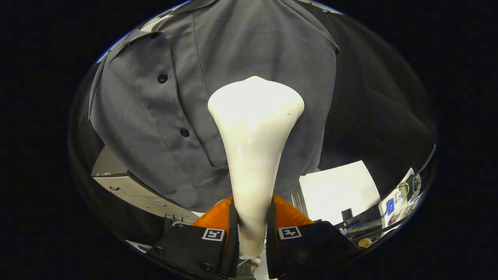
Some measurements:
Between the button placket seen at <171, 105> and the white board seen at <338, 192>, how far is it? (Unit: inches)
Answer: The real-world distance between the white board seen at <338, 192> and the button placket seen at <171, 105> is approximately 30.7 inches.
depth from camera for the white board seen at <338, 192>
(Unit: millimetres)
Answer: The range from the camera to the white board seen at <338, 192> is 528 millimetres.
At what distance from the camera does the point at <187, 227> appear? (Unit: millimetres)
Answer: The point at <187, 227> has a depth from the camera of 61 millimetres.
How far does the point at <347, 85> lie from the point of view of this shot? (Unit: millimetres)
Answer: Along the camera's viewing axis, the point at <347, 85> is 650 millimetres out.
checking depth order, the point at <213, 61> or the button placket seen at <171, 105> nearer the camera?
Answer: Between the point at <213, 61> and the button placket seen at <171, 105>, the one more in the foreground is the point at <213, 61>.
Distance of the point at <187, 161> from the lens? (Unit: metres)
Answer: Looking through the camera, the point at <187, 161> is about 0.207 metres away.
